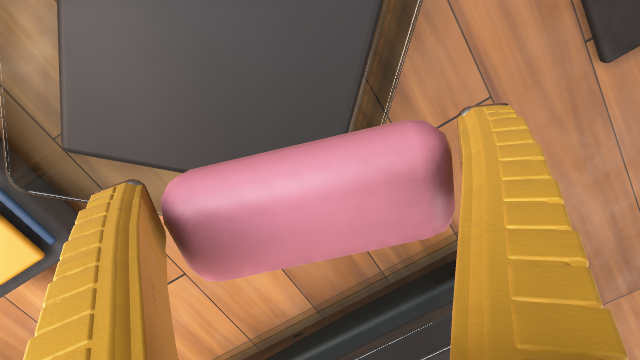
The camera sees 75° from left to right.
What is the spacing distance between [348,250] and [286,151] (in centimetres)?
4.4

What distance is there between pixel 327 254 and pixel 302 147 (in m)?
0.04

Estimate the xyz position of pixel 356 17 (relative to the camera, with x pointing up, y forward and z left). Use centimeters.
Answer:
(12.0, 31.0, -2.7)

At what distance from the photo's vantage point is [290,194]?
0.14 metres

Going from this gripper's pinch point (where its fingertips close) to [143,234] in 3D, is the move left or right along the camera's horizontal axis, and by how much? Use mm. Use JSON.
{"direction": "left", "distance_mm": 49}

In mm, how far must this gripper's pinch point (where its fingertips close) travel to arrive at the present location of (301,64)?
177

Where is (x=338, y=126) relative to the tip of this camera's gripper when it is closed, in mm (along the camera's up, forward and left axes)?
(42, 177, -21)

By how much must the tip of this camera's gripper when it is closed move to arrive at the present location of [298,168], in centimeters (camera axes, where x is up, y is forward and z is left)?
(0.2, -2.4, 0.1)

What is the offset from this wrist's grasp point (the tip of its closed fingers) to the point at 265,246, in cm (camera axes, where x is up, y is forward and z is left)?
(-2.7, -1.4, 1.4)

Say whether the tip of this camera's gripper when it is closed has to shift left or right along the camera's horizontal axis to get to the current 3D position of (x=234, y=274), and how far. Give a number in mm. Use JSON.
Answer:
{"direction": "left", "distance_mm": 27}

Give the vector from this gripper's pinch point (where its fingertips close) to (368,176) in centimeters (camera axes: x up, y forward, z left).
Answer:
(-0.1, -2.7, -2.3)

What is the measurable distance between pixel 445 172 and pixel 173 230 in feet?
0.32

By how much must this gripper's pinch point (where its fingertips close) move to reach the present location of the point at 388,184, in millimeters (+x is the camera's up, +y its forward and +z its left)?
(-4, -26, -29)

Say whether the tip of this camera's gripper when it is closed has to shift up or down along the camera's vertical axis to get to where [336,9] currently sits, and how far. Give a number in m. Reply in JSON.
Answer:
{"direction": "up", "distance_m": 0.122}

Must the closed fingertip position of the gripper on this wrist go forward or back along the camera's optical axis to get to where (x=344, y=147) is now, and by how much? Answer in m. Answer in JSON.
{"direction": "back", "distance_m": 0.023}

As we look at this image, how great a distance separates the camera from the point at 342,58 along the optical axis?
1.055 feet

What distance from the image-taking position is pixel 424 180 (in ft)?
0.47

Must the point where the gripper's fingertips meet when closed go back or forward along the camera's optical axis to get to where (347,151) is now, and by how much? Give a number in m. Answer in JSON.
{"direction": "back", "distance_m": 0.025}

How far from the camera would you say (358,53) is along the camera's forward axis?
321 mm

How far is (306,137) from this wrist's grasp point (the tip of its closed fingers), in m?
0.18
